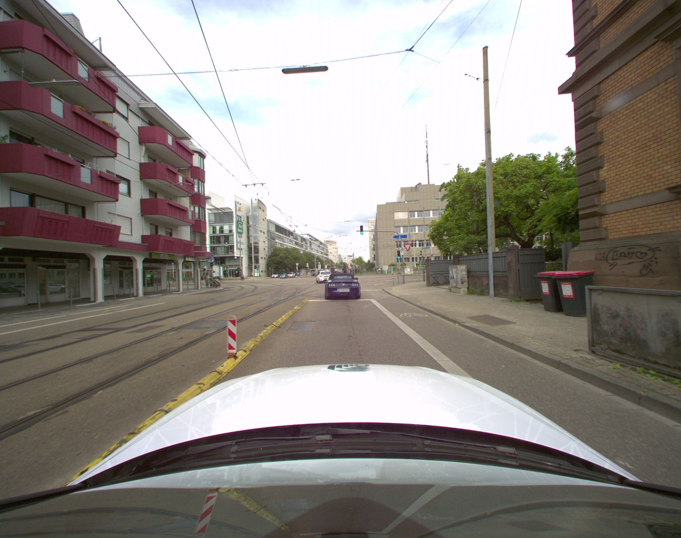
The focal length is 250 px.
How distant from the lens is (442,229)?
2026cm

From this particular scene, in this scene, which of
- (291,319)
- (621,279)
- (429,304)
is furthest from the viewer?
(429,304)

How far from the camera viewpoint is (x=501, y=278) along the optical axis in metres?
9.93

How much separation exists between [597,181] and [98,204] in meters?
23.7

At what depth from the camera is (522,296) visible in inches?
355

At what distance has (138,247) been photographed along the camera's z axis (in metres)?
18.5

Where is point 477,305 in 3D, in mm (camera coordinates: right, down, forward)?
(4586, 1295, 8847)

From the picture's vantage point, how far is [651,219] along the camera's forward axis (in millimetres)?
5309

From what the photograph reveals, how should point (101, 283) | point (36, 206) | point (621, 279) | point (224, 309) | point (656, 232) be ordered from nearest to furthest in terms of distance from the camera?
1. point (656, 232)
2. point (621, 279)
3. point (224, 309)
4. point (36, 206)
5. point (101, 283)

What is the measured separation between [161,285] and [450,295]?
95.0ft

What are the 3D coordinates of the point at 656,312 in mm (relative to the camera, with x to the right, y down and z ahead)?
(3751, 531, 3067)

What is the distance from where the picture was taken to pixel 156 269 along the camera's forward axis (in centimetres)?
2642

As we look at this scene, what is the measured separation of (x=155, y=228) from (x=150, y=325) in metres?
17.2

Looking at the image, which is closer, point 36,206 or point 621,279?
point 621,279

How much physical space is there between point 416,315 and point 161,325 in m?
7.98

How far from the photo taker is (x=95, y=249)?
15.7 metres

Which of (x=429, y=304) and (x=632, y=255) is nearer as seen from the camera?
(x=632, y=255)

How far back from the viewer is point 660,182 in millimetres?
5126

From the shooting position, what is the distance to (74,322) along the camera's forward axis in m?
9.26

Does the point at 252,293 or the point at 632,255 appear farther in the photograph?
the point at 252,293

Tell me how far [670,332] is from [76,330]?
42.7 feet

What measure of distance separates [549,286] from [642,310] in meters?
4.09

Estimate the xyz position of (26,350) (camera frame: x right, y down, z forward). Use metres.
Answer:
(-6.87, 1.77, 5.50)
